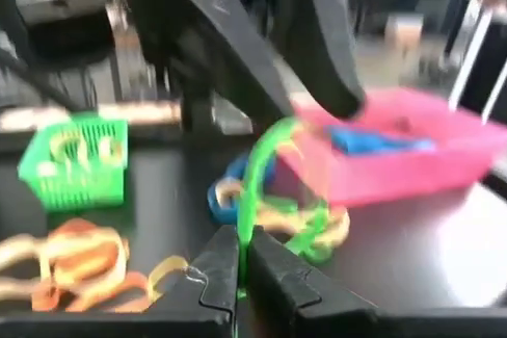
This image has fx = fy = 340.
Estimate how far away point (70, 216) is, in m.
0.385
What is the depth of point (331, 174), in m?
0.373
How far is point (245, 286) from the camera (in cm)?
9.4
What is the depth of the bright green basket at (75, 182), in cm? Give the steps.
Physical size ~ 11.7 cm
Edge pixels: (20, 162), (127, 162)
Apparent size = 127 - 20 = 107 px
Depth = focal length * physical size / apparent size = 340 * 11.7 / 107 = 37.2 cm
